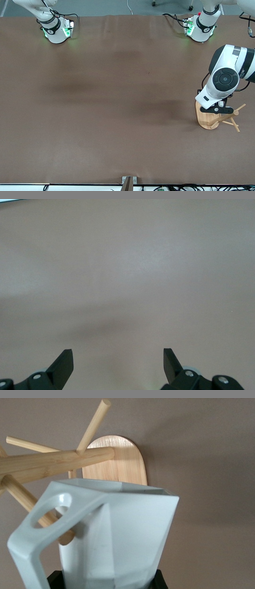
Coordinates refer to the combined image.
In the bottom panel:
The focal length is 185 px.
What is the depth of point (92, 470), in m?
0.375
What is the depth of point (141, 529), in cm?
10.6
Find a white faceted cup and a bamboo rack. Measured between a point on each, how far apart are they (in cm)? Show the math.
White faceted cup: pixel (116, 540), depth: about 10.3 cm
Bamboo rack: pixel (26, 468), depth: about 15.5 cm
Difference across the image: about 9.4 cm
Depth difference = 15.5 - 10.3 = 5.2 cm
Total distance = sqrt(difference across the image^2 + depth difference^2) = sqrt(9.4^2 + 5.2^2) = 10.7 cm
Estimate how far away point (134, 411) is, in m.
0.322
